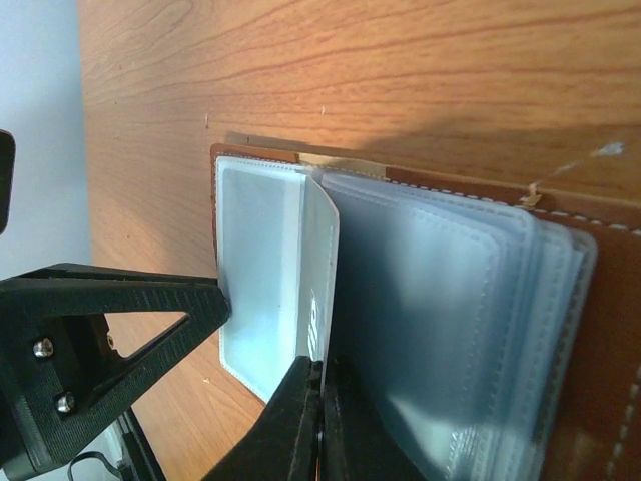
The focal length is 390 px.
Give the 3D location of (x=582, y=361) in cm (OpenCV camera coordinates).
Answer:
(4.6, 2.2, 6.8)

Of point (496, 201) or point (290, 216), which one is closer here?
point (496, 201)

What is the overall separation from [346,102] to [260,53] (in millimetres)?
52

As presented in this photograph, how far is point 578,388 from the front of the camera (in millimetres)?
69

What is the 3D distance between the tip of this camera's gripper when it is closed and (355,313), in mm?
16

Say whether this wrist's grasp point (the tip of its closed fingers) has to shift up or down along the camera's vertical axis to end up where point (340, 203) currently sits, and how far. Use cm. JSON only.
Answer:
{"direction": "up", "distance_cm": 4.1}

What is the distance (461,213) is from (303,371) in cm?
4.4

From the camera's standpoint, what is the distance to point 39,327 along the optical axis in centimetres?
13.1

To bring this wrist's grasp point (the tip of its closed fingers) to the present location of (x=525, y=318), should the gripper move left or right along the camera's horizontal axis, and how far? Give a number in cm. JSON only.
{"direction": "right", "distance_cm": 3.3}

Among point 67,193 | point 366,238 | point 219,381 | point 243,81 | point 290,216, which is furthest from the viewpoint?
point 67,193

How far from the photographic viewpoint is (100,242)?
431 millimetres

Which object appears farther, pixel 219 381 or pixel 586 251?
pixel 219 381

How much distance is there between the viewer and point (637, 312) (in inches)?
2.45

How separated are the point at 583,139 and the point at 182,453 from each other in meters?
0.291

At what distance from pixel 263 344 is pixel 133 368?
0.165 ft

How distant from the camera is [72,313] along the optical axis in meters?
0.134

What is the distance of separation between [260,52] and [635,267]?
130mm

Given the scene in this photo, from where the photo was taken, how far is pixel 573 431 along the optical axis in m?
0.071

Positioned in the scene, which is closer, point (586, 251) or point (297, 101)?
point (586, 251)

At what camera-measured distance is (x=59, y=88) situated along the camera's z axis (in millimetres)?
477

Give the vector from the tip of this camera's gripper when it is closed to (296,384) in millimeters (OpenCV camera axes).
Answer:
(-6, -5, -22)

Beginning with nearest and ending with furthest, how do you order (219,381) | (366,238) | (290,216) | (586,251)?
(586,251) → (366,238) → (290,216) → (219,381)

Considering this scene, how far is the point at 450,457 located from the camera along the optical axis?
0.254 ft

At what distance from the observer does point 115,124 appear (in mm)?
330

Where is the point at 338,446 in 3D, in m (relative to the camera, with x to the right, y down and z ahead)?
(0.003, 0.030, 0.056)

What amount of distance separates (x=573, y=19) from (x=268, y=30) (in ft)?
0.329

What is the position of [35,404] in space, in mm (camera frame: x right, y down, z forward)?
(-95, 55, 130)
